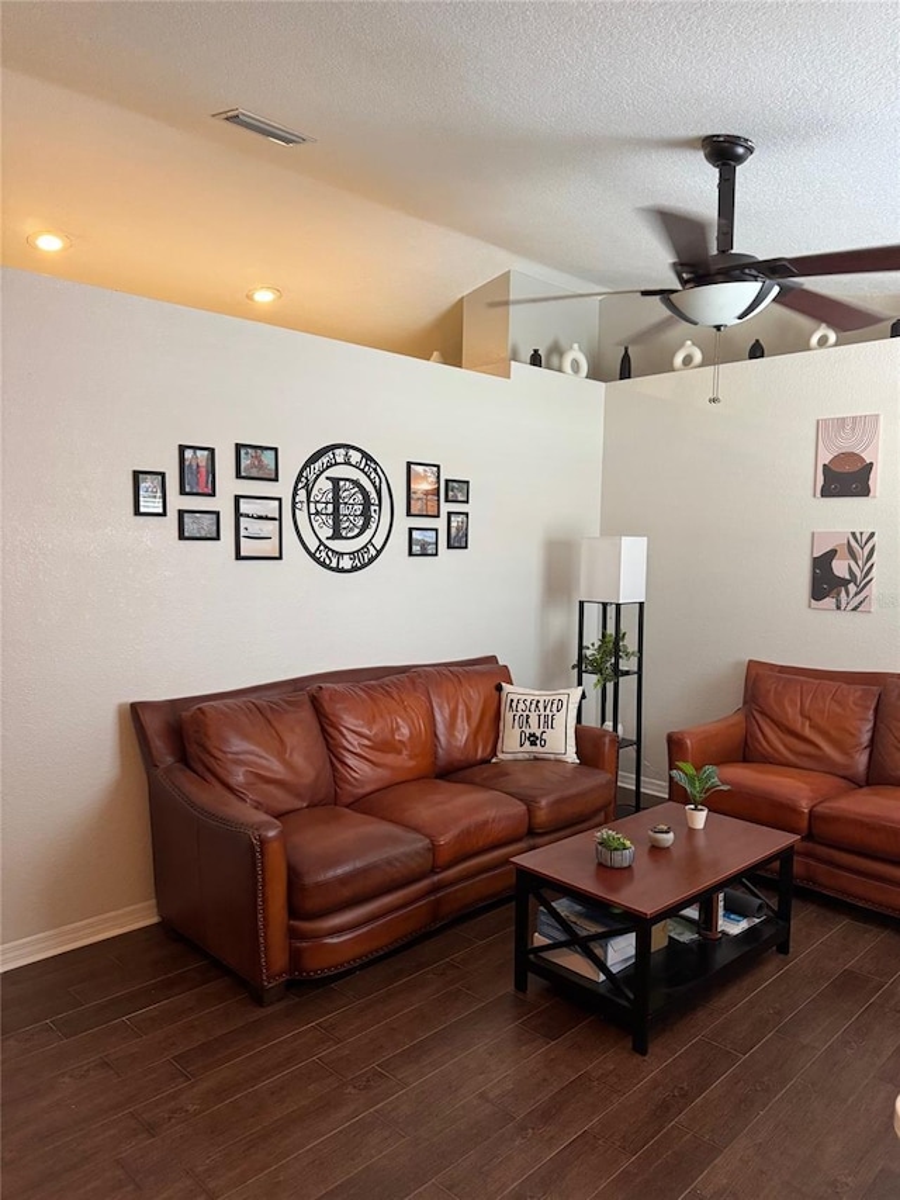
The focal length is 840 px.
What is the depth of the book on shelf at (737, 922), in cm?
310.7
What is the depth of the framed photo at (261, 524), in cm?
375.0
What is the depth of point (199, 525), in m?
3.539
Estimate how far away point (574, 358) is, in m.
5.371
